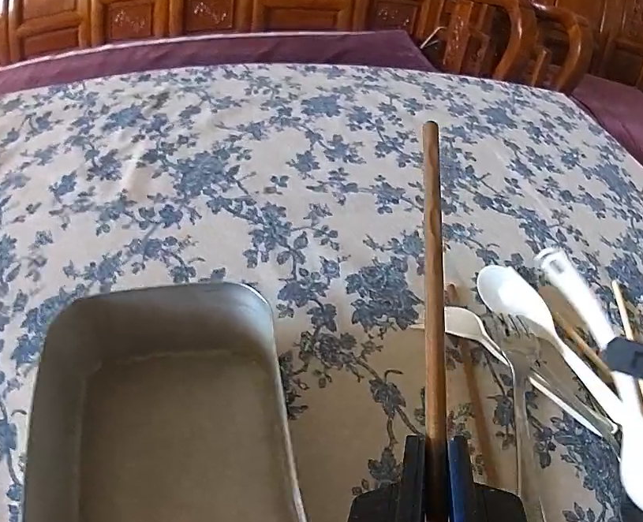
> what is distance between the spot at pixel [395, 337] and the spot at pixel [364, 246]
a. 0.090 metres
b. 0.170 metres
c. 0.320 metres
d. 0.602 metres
a
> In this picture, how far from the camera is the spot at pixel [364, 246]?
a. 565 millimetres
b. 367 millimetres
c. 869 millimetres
b
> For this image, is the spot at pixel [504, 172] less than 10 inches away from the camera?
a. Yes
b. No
b
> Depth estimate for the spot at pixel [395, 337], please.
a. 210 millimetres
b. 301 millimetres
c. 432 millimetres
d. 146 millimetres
b
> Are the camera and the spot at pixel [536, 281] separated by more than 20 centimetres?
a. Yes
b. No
a
